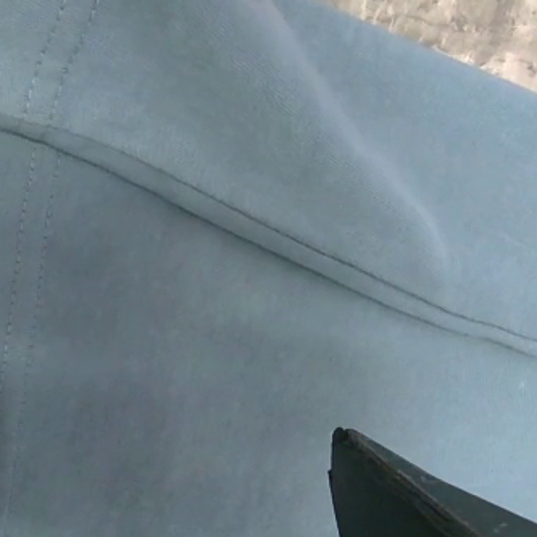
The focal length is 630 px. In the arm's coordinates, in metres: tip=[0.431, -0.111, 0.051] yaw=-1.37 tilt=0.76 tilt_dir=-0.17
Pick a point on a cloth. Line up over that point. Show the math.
Cloth: at (250, 226)
Going straight down, the gripper lands at: (115, 403)
Offset right in the picture: about 0.039 m
Offset up in the picture: about 0.050 m
Picture right, in the arm's axes = (cos(yaw), sin(yaw)) = (cos(-1.37), sin(-1.37)) = (0.199, -0.980)
Picture up, in the arm's axes = (-sin(yaw), cos(yaw)) = (0.980, 0.199)
Move = offset right * picture right + offset up * picture up = 0.039 * (0.199, -0.980) + 0.050 * (0.980, 0.199) = (0.057, -0.028) m
Goal = tip + move = (0.431, -0.111) + (0.057, -0.028) = (0.488, -0.139) m
Distance to move = sqrt(0.057^2 + (-0.028)^2) = 0.064 m
Lined up to begin with (within 0.02 m)? 0.064 >= 0.02, so no
